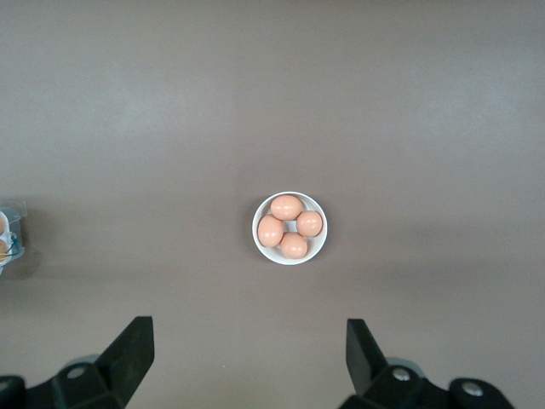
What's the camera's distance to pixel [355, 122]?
It's 53.8 centimeters away.

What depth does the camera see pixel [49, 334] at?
It's about 61.6 centimeters away.

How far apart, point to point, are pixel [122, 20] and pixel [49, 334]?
approx 57.6 centimeters

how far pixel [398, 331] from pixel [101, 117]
Just about 63.8 centimeters.

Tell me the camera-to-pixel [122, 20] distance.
Somewhere near 52.2 centimeters.

